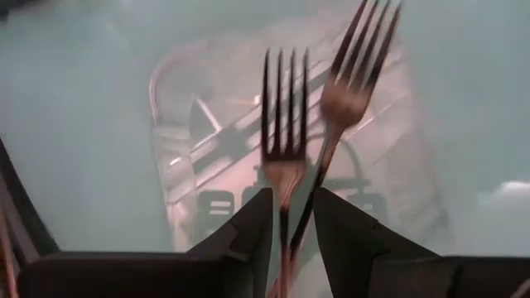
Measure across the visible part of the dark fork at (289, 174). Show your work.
Actual size ≈ 2.0 cm
Opposite edges: (265, 174), (304, 174)
Size in pixels = 304 - 265 = 39 px
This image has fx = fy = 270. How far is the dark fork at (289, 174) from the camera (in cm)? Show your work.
Depth = focal length * actual size / size in pixels = 270 * 2.0 / 39 = 13.8 cm
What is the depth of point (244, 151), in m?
0.145
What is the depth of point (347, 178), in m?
0.142
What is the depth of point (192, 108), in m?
0.149
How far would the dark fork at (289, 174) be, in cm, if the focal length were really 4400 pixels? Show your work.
Depth = focal length * actual size / size in pixels = 4400 * 2.0 / 39 = 225.6 cm
